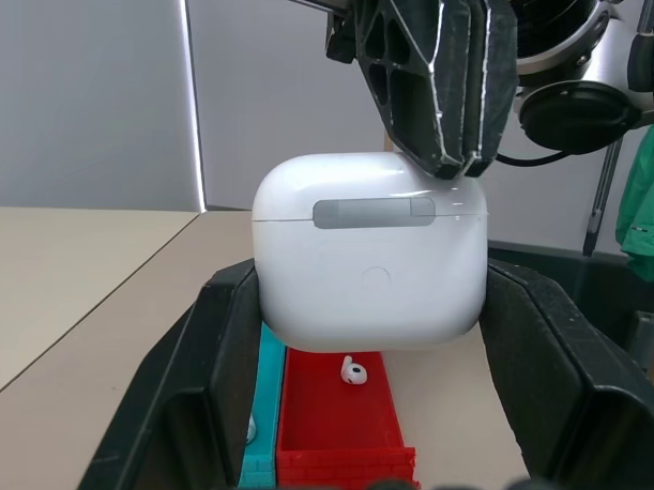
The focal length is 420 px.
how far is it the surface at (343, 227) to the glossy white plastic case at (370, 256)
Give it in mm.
8mm

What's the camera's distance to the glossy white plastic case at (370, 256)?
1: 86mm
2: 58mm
1

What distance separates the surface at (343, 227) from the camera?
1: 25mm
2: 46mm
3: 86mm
3

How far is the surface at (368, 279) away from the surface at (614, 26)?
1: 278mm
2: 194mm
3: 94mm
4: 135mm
1

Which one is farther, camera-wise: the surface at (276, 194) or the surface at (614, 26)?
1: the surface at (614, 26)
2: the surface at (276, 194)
1

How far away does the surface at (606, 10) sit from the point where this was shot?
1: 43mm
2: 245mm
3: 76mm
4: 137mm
2

